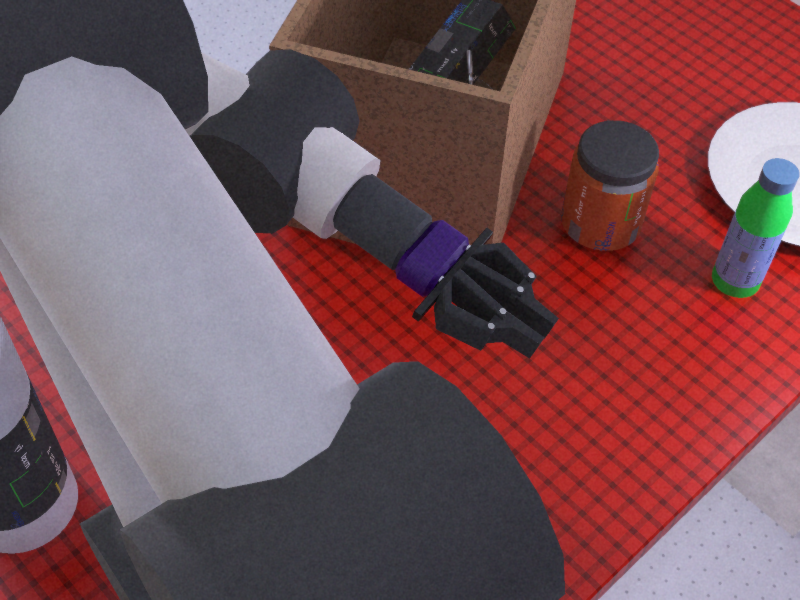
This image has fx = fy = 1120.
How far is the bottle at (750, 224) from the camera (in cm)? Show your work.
Physical span ≈ 4.5 cm
Endpoints: (733, 218), (782, 237)
Span in the image = √((782 − 733)² + (237 − 218)²) = 53 px
Distance = focal length × physical span ÷ span in the image = 1120 × 4.5 ÷ 53 = 95.1 cm
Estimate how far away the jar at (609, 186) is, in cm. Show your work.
Physical span ≈ 12.0 cm
Endpoints: (594, 248), (625, 122)
Span in the image = √((625 − 594)² + (248 − 122)²) = 130 px
Distance = focal length × physical span ÷ span in the image = 1120 × 12.0 ÷ 130 = 103.4 cm
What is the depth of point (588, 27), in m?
1.251
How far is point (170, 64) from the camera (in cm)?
44.3
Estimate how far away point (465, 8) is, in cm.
108.7
